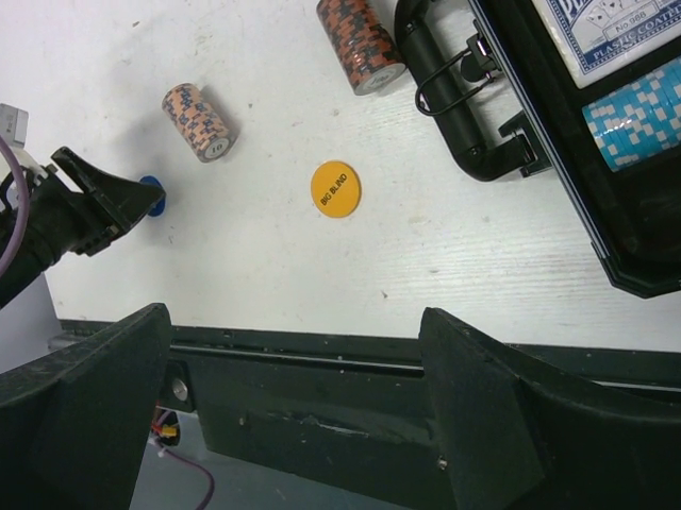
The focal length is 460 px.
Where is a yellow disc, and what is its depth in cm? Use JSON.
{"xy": [335, 188], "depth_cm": 39.2}
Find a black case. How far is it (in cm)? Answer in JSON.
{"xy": [668, 211], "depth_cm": 25.3}
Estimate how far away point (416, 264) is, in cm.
36.6
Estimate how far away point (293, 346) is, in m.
0.47
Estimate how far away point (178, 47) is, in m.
0.47
